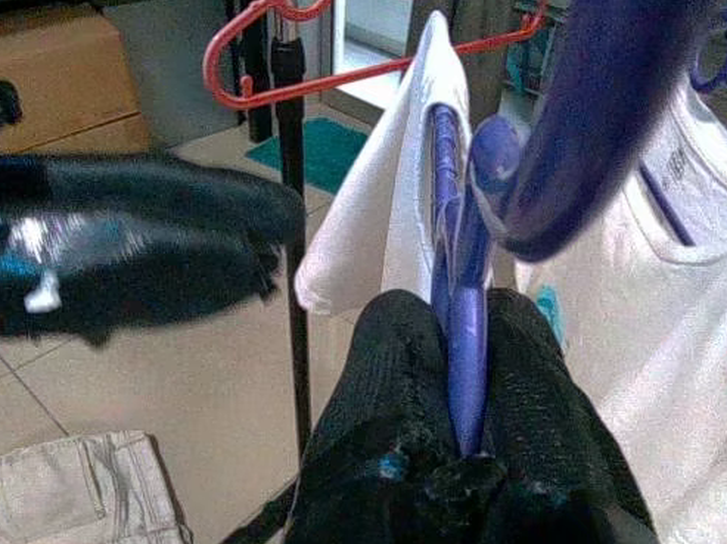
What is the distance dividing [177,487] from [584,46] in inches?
41.67

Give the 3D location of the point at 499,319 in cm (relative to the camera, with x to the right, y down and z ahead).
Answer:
(1.8, 0.6, 8.0)

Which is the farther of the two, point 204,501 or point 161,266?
point 204,501

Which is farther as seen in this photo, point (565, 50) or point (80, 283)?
point (80, 283)

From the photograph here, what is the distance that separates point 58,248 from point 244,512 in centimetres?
92.8

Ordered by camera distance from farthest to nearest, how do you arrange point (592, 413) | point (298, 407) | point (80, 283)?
point (298, 407), point (80, 283), point (592, 413)

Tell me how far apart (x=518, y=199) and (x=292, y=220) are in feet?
0.321

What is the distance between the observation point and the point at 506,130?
2.61 inches

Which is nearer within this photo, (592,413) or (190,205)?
(592,413)

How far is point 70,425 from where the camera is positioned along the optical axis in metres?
1.079

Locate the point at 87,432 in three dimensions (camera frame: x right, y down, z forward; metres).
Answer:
(-0.478, 0.280, 1.068)

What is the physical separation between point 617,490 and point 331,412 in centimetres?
3.2

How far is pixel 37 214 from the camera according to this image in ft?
0.408

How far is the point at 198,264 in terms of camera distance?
125mm

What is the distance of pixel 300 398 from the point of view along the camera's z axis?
83.8 cm

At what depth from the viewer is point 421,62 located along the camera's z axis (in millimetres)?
184

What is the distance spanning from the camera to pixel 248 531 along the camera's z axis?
917 millimetres

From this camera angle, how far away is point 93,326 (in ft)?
0.407

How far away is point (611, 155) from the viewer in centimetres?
4.8

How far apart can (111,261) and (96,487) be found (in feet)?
3.139

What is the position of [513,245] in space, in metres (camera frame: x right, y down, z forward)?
(0.015, -0.003, 0.060)

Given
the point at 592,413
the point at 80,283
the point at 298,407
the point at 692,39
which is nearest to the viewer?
the point at 692,39

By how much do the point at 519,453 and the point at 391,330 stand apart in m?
0.023
